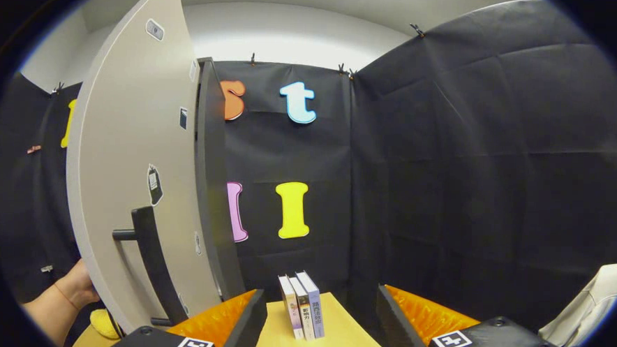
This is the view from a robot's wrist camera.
How far off is pixel (394, 38) from whoever took this picture? -> 161.1 centimetres
How far back from the lens is pixel (225, 92)? -> 105.7 centimetres
distance from camera to pixel (282, 232)? -> 112.9 centimetres
depth from camera for pixel (292, 300) -> 58.9 centimetres
Is pixel (303, 297) or is pixel (298, 230) the farther one from the camera? -> Pixel (298, 230)
What's the z-distance of pixel (390, 311) from the camera? -> 9.8 centimetres
What is the Euclidean distance between pixel (298, 230) and pixel (282, 232)? -> 8.9 centimetres
